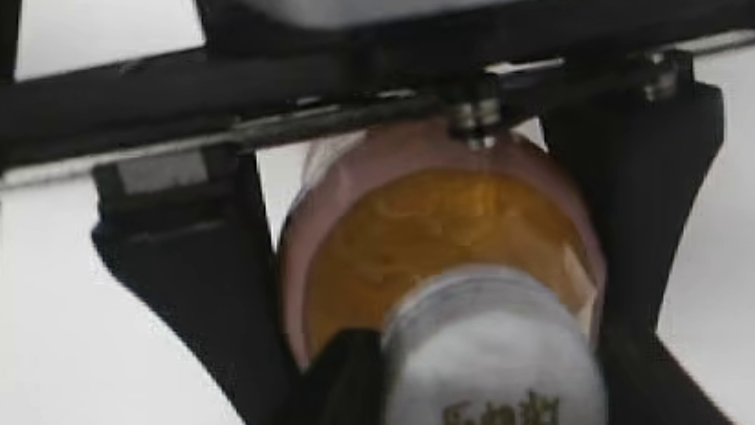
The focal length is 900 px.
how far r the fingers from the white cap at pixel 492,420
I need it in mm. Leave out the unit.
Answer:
14
